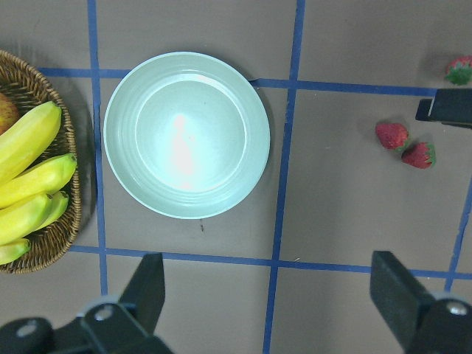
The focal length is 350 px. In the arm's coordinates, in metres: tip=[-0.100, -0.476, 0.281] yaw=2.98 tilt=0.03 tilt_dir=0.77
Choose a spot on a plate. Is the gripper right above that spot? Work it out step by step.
Plate: at (187, 134)
Going straight down, the gripper lands at: (260, 157)
Gap right in the image ≈ -0.089 m
Gap up in the image ≈ 0.028 m
Image right, in the arm's axes = (cos(yaw), sin(yaw)) = (cos(2.98), sin(2.98)) = (-0.987, 0.161)
Image up, in the arm's axes = (-sin(yaw), cos(yaw)) = (-0.161, -0.987)
Move = gap right × image right + gap up × image up = -0.089 × (-0.987, 0.161) + 0.028 × (-0.161, -0.987) = (0.083, -0.042) m
New position = tip + move = (-0.100, -0.476) + (0.083, -0.042) = (-0.017, -0.518) m
Length of the move = √(0.083² + (-0.042)²) = 0.093 m
Lined up (within 0.02 m)? 0.093 ≥ 0.02, so no
